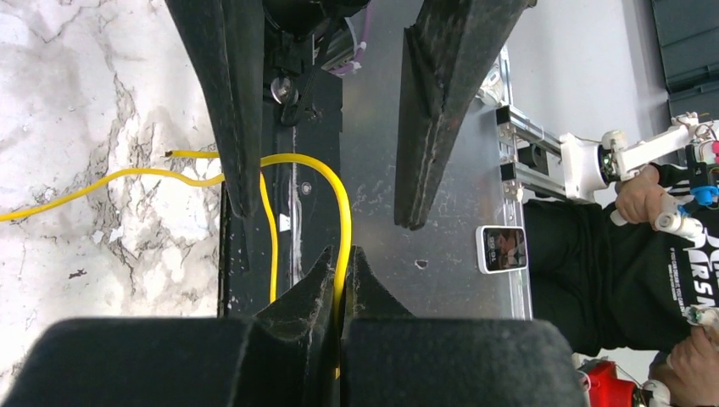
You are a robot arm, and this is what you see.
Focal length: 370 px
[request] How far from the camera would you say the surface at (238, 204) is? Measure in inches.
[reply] 4.2 inches.
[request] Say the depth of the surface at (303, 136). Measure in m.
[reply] 0.374 meters.
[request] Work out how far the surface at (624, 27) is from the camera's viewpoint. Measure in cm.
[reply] 188.4 centimeters.
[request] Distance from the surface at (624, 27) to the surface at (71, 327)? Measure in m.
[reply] 2.498 meters.
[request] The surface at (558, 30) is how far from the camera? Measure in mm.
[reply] 2086 millimeters.
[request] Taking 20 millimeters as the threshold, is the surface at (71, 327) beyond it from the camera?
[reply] Yes.
